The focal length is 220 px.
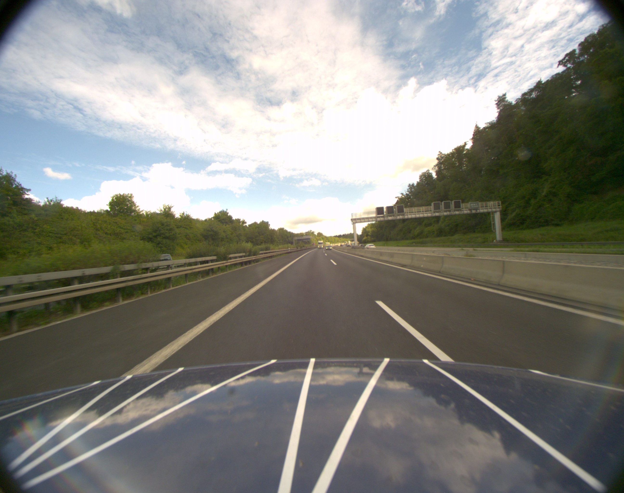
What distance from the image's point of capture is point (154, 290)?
9.58 metres

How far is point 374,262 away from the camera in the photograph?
63.7 feet

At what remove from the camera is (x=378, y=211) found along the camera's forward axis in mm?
41569

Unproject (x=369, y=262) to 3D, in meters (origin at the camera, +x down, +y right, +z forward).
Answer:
(1.18, 5.02, 19.62)

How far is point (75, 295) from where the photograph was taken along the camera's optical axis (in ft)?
19.2

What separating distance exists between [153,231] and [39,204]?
13.3m

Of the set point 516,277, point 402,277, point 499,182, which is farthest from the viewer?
point 499,182

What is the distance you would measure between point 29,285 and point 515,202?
75.6 metres

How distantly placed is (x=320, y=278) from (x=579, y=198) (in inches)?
2237

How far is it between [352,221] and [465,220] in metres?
46.8

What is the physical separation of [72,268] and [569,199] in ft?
214

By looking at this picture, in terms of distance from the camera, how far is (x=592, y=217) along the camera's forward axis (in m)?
36.1

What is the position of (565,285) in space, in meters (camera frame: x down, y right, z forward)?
(0.93, 6.40, 5.55)

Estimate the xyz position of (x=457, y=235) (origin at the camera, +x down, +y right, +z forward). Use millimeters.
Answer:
(-3780, 40999, 62321)

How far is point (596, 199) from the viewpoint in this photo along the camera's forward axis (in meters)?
38.1

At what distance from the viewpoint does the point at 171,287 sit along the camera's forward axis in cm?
1075

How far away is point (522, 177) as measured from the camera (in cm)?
5716

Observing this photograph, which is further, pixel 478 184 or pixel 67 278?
pixel 478 184

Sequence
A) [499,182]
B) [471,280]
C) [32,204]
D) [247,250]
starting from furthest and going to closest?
[499,182]
[32,204]
[247,250]
[471,280]

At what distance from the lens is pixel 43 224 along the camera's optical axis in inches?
1038

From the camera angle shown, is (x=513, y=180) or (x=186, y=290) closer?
(x=186, y=290)

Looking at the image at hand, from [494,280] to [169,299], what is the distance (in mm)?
11376

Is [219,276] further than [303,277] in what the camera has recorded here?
Yes
